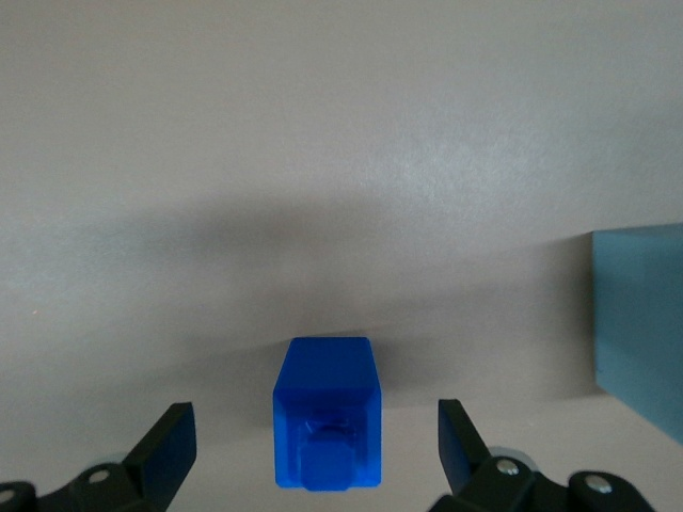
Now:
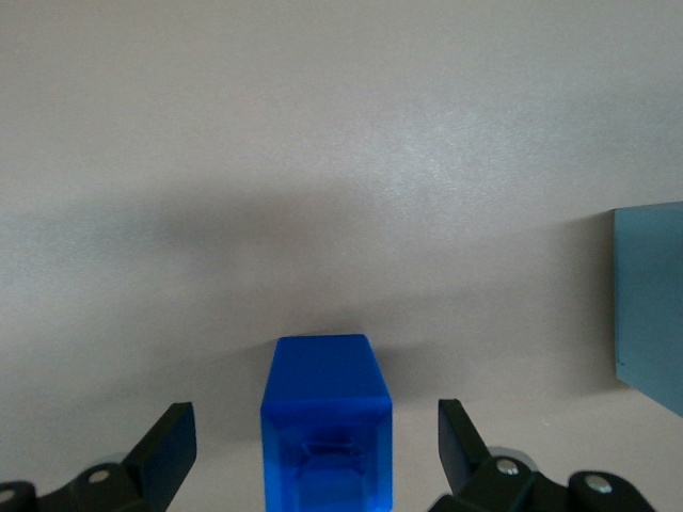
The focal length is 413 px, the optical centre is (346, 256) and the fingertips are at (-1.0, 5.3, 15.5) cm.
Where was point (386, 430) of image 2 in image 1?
[376, 414]
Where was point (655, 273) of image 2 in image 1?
[626, 291]
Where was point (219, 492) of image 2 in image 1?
[236, 471]
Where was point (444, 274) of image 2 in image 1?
[438, 286]
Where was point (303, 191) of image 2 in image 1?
[315, 210]
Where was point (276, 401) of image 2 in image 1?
[286, 386]
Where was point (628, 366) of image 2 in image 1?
[605, 374]
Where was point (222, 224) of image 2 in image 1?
[246, 238]
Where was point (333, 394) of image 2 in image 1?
[333, 383]
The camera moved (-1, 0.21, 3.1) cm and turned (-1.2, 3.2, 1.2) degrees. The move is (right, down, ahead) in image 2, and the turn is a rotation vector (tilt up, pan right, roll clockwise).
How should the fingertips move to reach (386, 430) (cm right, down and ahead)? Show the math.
In image 1: (376, 414)
Lens distortion: small
Without the rotation = (376, 414) rotated by (1.2, -3.2, -1.2) degrees = (356, 403)
Disparity in x = 356 − 386 = -30 px
Pixels from centre = 356 − 346 = 10 px
Depth = (focal length × move right − pixels from centre × move ahead) / disparity = (413 × (-1) − 10 × 3.1) / (-30) = (-413 − 31) / (-30) = -444 / (-30) = 14.8 cm
Right of the camera = (x − centre x) × depth / focal length = (386 − 346) × 14.8 / 413 = 1.4 cm
Down from the camera = (y − centre y) × depth / focal length = (430 − 256) × 14.8 / 413 = 6.2 cm
Offset = (right, down, depth) − fingertips = (1.4, 6.2, 14.8) − (-1.0, 5.3, 15.5) = (2.4, 0.9, -0.7) cm
Between the fingers? maybe
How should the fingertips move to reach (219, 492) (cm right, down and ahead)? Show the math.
In image 1: (236, 471)
Lens distortion: small
Without the rotation = (236, 471) rotated by (1.2, -3.2, -1.2) degrees = (217, 466)
Disparity in y = 466 − 492 = -26 px
Pixels from centre = 466 − 256 = 210 px
Depth = (focal length × move down − pixels from centre × move ahead) / disparity = (413 × 0.21 − 210 × 3.1) / (-26) = (86.73 − 651) / (-26) = -564.27 / (-26) = 21.7 cm
Right of the camera ≈ -6.8 cm
Down from the camera ≈ 12.6 cm
Offset = (right, down, depth) − fingertips = (-6.8, 12.6, 21.7) − (-1.0, 5.3, 15.5) = (-5.8, 7.3, 6.2) cm
Between the fingers? no
